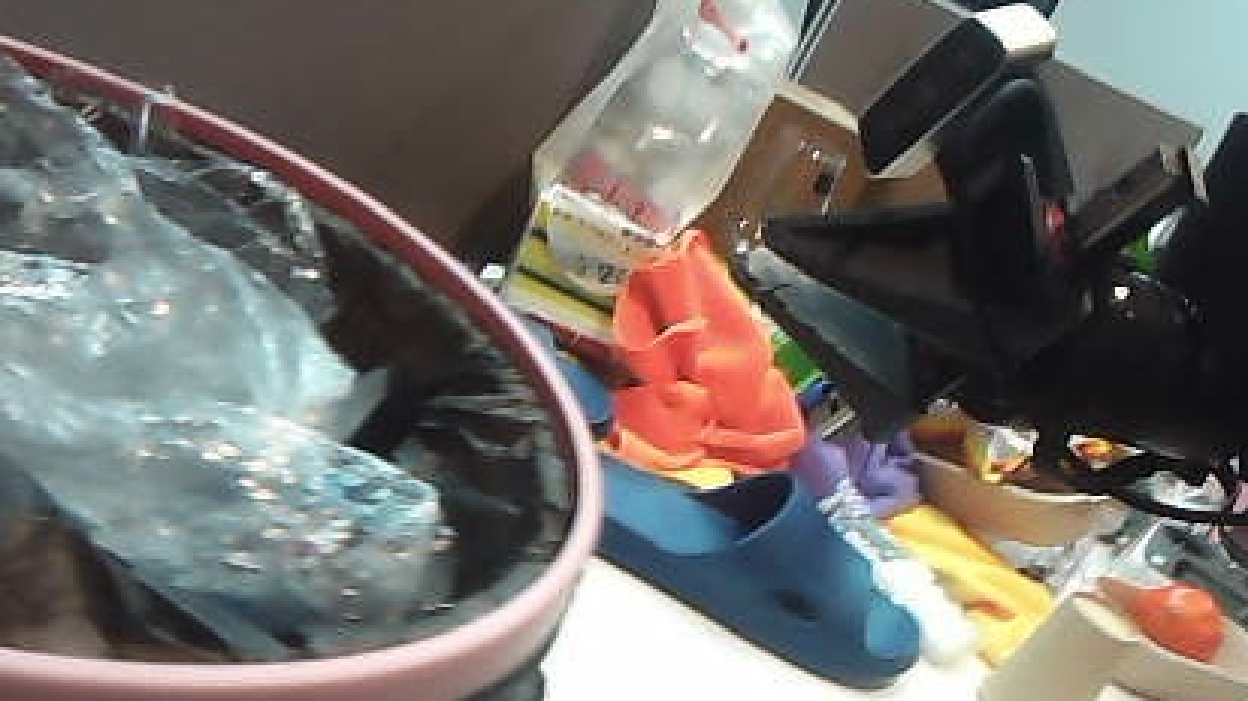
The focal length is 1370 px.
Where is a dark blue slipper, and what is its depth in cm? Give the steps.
Position in the image: (747, 554)
Edge pixels: (721, 624), (800, 488)
Apparent span = sqrt((800 - 721)^2 + (624 - 488)^2) = 157 px
Physical span: about 10.0 cm
Depth = focal length * physical span / apparent span = 1370 * 10.0 / 157 = 87.3 cm
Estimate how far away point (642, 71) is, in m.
0.99
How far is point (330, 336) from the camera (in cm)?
39.3
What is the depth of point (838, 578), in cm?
89.0
